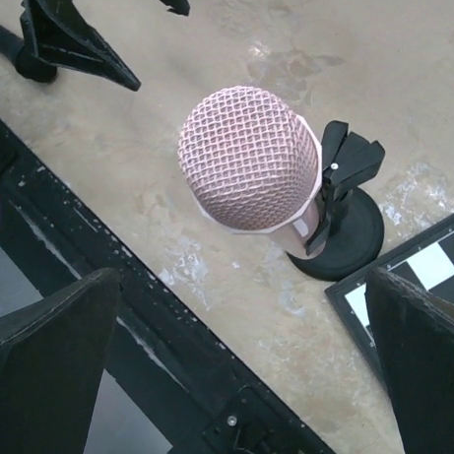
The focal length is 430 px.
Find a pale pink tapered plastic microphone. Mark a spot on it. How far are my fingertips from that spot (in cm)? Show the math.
Where the fingertips would meet: at (238, 299), depth ≈ 14.8 cm
Pale pink tapered plastic microphone: at (249, 144), depth ≈ 12.8 cm
Forward = object depth - fingertip depth = 12.8 - 14.8 = -2.0 cm
Right of the fingertips ≈ 0.3 cm
Down from the fingertips ≈ -5.0 cm
Total distance = √(forward² + right² + down²) = √((-2.0)² + 0.3² + (-5.0)²) = 5.4 cm
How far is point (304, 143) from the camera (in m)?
0.14
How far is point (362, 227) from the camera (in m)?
0.45
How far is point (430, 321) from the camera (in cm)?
9.5
